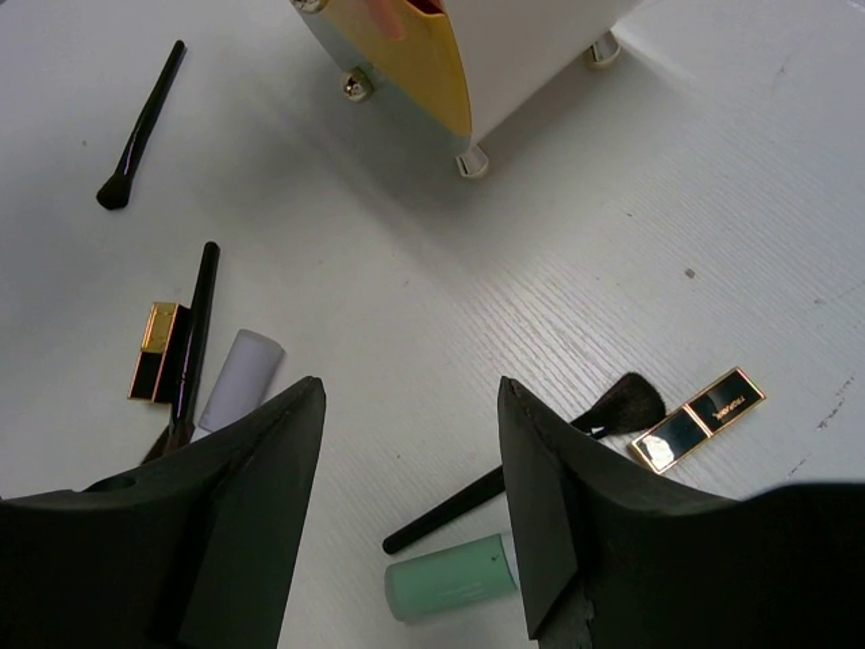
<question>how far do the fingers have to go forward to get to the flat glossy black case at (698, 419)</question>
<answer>approx. 67 mm</answer>
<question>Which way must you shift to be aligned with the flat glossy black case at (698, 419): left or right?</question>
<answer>right</answer>
